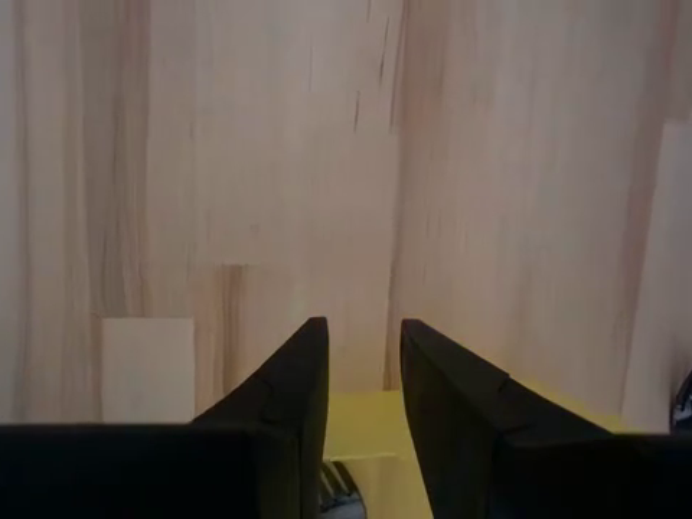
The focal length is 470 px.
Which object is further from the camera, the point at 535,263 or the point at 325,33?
the point at 535,263

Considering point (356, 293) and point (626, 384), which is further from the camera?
point (626, 384)

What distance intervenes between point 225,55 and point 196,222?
74 millimetres

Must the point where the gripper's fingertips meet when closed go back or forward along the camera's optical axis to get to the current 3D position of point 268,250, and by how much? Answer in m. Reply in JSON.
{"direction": "forward", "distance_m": 0.108}

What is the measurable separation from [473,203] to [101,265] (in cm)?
17.7

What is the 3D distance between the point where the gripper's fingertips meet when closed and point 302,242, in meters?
0.117

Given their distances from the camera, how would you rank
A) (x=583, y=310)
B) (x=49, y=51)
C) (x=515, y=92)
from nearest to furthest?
(x=49, y=51), (x=515, y=92), (x=583, y=310)

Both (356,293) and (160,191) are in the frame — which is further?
(356,293)

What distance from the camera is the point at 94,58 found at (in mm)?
193

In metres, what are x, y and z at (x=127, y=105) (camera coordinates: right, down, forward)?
(-0.094, -0.066, 0.198)

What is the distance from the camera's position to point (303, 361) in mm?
80

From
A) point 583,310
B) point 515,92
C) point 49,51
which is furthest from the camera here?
point 583,310

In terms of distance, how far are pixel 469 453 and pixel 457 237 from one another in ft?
0.563

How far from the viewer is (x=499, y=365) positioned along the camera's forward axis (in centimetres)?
24.7

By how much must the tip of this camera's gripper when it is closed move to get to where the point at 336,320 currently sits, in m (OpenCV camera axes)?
(-0.012, 0.010, 0.118)

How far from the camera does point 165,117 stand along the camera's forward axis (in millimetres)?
201

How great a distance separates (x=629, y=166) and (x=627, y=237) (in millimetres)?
37

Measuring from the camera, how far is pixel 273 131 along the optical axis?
0.210 metres

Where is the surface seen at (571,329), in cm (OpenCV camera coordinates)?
(12.0, 3.7, 25.1)

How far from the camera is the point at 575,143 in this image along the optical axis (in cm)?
23.6

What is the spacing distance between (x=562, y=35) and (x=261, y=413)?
0.239m

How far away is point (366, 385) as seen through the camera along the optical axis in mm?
236

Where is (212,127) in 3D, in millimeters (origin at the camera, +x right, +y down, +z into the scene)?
(-59, -58, 205)

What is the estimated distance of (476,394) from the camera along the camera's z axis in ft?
0.230

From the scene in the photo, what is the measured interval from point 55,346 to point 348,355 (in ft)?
0.445

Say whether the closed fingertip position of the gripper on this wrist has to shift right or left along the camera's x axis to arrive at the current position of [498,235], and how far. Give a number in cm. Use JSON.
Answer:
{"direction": "right", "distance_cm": 6.9}

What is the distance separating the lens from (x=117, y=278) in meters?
0.207
